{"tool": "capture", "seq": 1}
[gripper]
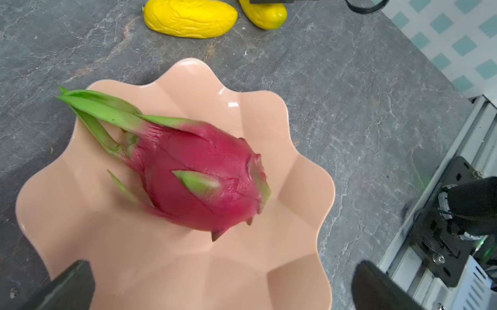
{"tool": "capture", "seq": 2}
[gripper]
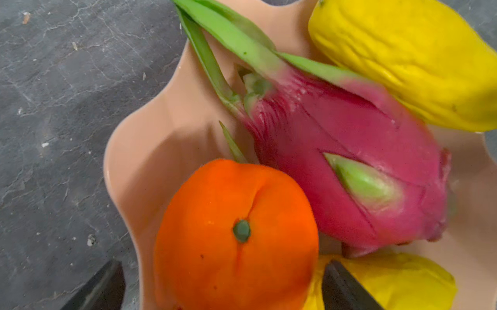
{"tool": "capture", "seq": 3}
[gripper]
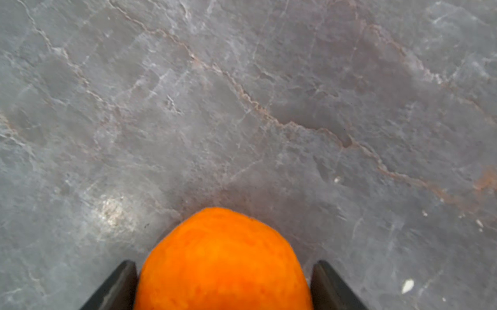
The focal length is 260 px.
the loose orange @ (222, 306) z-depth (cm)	7.5
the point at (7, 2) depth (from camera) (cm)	10.3
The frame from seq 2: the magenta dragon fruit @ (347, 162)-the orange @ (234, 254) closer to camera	orange
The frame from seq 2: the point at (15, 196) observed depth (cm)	15.7
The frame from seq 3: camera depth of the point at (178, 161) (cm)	11.6
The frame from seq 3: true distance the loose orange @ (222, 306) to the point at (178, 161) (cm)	6.0
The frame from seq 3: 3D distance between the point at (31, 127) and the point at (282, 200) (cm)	11.7
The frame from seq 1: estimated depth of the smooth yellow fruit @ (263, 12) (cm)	37.5
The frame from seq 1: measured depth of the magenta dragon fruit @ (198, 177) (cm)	19.2
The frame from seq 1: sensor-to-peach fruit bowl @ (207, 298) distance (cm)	23.2
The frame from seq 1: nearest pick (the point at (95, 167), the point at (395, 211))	point at (95, 167)
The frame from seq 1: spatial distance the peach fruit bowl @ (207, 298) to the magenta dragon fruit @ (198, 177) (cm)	10.7
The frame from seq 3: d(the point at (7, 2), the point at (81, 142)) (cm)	7.0
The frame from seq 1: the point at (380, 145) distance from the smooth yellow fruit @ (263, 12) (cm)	25.4
